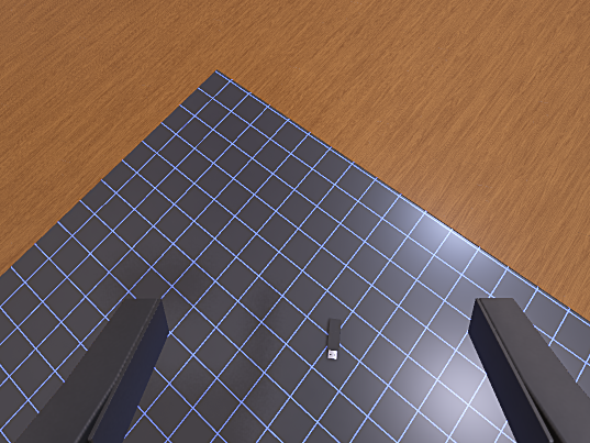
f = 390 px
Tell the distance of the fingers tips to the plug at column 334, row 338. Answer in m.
0.28 metres.
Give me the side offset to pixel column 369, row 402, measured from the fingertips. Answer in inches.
Right by 2 inches.
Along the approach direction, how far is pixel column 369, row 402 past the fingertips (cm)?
14 centimetres.
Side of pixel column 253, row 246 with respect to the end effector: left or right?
Left.
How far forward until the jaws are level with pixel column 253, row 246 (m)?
0.25 metres.
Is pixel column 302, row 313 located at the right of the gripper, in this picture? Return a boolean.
False
